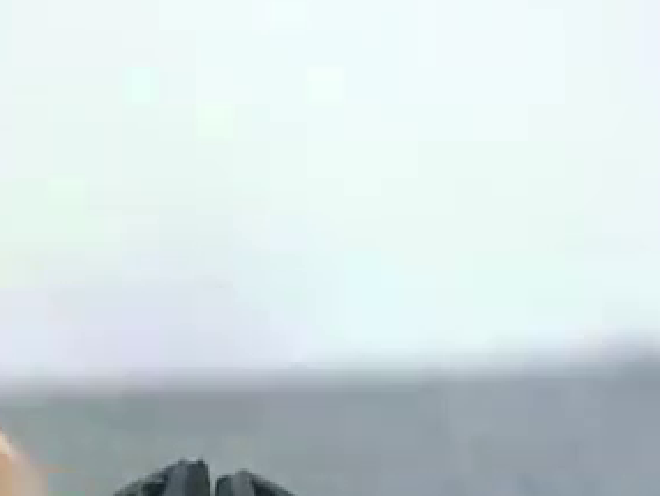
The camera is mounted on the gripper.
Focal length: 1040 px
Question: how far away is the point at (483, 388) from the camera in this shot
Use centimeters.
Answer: I'd estimate 56 cm.

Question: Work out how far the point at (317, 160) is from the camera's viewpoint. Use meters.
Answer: Close to 0.50 m.

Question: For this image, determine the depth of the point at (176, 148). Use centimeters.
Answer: It's about 48 cm away.

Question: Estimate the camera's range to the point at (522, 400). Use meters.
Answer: The depth is 0.56 m.

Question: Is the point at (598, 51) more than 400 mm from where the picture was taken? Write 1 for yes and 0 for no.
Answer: 1

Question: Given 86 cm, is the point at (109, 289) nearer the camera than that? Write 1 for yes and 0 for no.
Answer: 1

